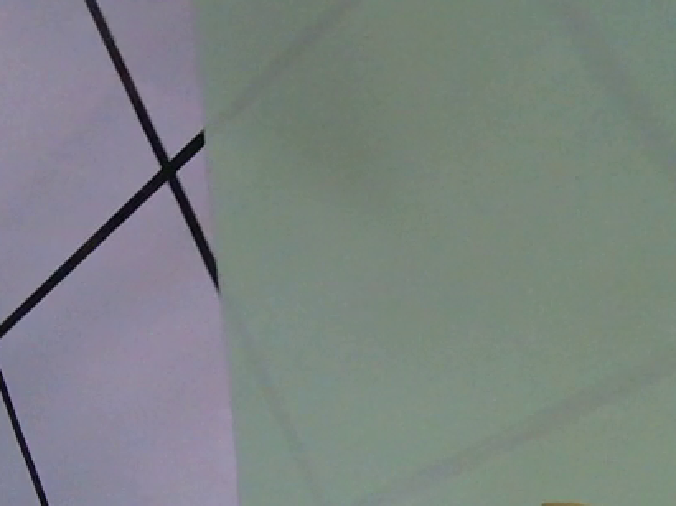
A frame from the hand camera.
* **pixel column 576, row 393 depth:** 4.8 in
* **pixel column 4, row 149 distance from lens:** 8.5 in
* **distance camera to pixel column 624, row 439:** 4.6 in
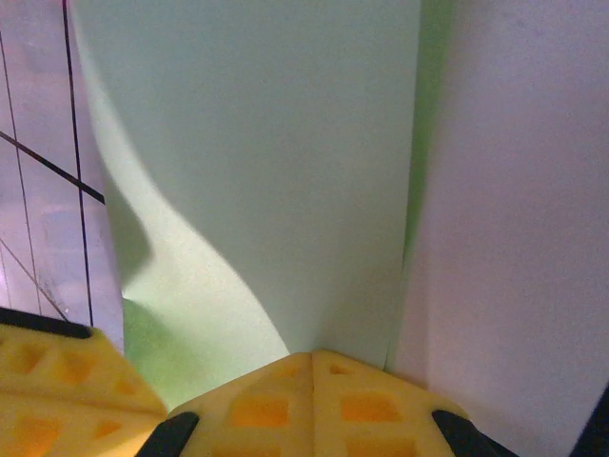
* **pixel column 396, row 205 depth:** 2.8 in
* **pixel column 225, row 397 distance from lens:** 2.7 in
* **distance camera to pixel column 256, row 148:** 3.6 in
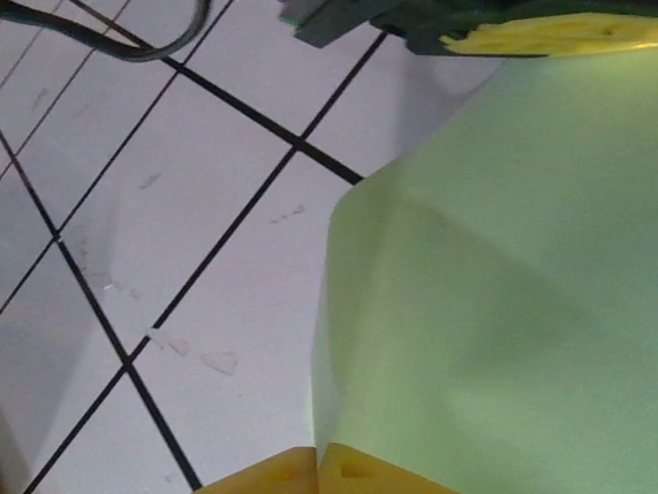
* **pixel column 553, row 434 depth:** 4.2 in
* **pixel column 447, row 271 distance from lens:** 5.3 in
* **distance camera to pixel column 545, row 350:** 4.5 in
